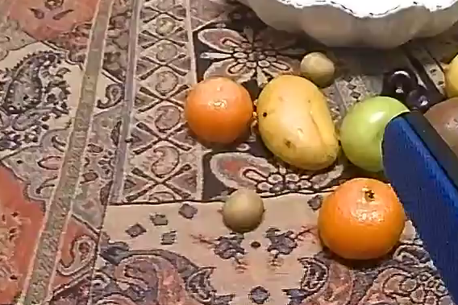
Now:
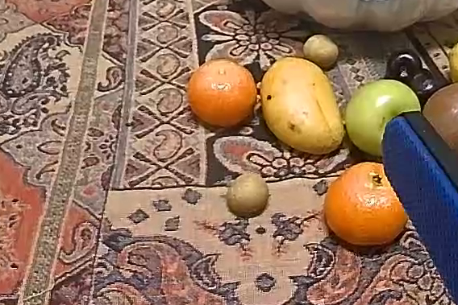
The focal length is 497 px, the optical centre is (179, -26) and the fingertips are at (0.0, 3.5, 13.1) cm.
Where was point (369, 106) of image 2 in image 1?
[364, 123]
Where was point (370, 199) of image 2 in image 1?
[362, 214]
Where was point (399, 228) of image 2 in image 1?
[392, 242]
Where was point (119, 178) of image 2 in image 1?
[118, 193]
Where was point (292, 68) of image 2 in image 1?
[288, 86]
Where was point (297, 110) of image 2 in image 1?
[293, 127]
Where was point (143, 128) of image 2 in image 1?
[142, 144]
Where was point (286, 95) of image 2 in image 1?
[282, 112]
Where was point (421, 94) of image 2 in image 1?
[416, 109]
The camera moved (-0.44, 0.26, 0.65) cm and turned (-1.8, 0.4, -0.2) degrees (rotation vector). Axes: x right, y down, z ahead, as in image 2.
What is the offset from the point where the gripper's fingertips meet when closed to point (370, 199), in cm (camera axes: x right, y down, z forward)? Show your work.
In image 1: (362, 214)
Lens distortion: large, but it has little effect on this depth
With the camera's turn undone = (362, 214) rotated by (1.8, -0.4, 0.2) degrees = (355, 195)
Shift in x = 355 - 370 = -15 px
Pixels from centre = 355 - 179 = 176 px
Depth = (focal length * move right - pixels from centre * move ahead) / shift = (497 * (-0.44) - 176 * 0.65) / (-15) = (-218.68 - 114.4) / (-15) = -333.08 / (-15) = 22.2 cm
Right of the camera: about 9.8 cm
Down from the camera: about 11.6 cm
Offset = (right, down, depth) - fingertips = (9.8, 11.6, 22.2) - (0.0, 3.5, 13.1) = (9.8, 8.1, 9.1) cm
Would the fingertips close on that exact spot? no
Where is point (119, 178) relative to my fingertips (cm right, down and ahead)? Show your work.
In image 1: (118, 193)
Lens distortion: too large to triangulate
Depth: about 27.6 cm
Right of the camera: about -3.5 cm
Down from the camera: about 12.1 cm
Offset = (right, down, depth) - fingertips = (-3.5, 12.1, 27.6) - (0.0, 3.5, 13.1) = (-3.5, 8.6, 14.5) cm
Would the fingertips close on that exact spot? no
